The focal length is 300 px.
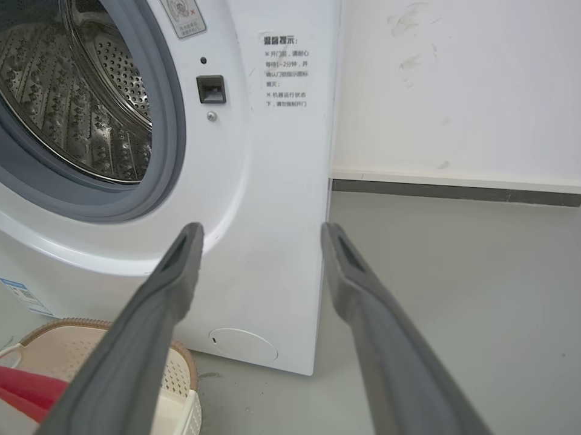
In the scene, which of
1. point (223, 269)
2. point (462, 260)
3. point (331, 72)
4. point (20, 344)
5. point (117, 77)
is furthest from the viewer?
point (462, 260)

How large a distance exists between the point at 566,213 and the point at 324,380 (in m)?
0.795

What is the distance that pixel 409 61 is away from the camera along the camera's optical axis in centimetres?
70.7

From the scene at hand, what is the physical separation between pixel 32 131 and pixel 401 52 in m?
0.749

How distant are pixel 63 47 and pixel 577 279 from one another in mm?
1197

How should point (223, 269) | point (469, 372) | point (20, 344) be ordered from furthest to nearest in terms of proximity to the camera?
point (469, 372) > point (20, 344) > point (223, 269)

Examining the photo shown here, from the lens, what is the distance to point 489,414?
1.580ft

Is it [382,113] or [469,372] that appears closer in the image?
[469,372]

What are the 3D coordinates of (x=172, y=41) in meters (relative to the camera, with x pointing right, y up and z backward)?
(-0.091, 0.137, -0.219)

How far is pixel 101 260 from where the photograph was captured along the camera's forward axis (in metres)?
0.414

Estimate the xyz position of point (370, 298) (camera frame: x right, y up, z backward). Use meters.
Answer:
(0.021, -0.022, -0.083)

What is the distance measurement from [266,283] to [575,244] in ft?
2.643

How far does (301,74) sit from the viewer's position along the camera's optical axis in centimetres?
20.4

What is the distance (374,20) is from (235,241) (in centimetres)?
62.5

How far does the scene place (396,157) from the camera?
862 mm

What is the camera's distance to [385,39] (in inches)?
26.94

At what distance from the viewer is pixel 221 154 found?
0.275m

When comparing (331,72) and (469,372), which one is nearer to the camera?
(331,72)

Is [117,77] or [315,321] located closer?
[315,321]

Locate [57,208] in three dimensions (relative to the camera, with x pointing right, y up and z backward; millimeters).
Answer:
(-316, 13, -367)

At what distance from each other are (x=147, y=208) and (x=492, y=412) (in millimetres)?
598

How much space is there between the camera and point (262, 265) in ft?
1.106

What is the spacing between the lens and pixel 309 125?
22.6cm
